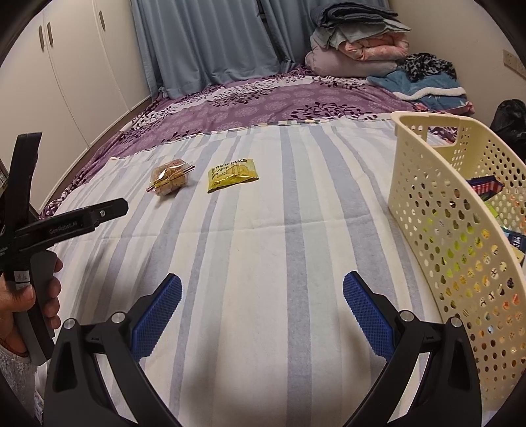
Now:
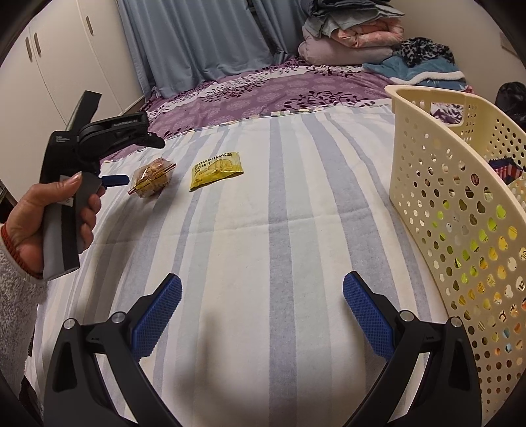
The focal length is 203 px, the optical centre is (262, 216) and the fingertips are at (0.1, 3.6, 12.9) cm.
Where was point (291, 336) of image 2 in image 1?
[306, 320]
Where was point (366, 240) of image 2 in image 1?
[367, 241]
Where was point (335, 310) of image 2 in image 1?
[341, 305]
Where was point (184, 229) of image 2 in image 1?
[205, 227]
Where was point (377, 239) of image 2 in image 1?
[377, 241]
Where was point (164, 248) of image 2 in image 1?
[184, 243]
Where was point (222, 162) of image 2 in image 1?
[239, 167]
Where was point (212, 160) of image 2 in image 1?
[229, 165]
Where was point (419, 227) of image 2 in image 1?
[412, 232]
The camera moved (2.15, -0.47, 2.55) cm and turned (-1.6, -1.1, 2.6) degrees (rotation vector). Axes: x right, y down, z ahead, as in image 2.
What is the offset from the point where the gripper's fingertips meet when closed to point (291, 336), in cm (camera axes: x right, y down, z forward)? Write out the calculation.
Same point in image 1: (306, 320)
Lens distortion: too large to triangulate
Depth by eye: about 11.9 cm
Right of the camera: about 2.0 cm
Down from the camera: about 8.1 cm
Offset = (right, down, depth) - fingertips = (2.0, 8.1, 11.9) - (0.1, 3.6, 12.9) = (1.9, 4.5, -1.0) cm
Between the fingers? no
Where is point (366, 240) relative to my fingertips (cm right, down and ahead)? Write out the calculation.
Same point in image 1: (367, 241)
Lens distortion: too large to triangulate
Depth by eye: about 14.9 cm
Right of the camera: about 8.5 cm
Down from the camera: about 1.9 cm
Offset = (right, down, depth) - fingertips = (8.5, 1.9, 14.9) - (0.1, 3.6, 12.9) = (8.4, -1.7, 2.0) cm
Between the fingers? no
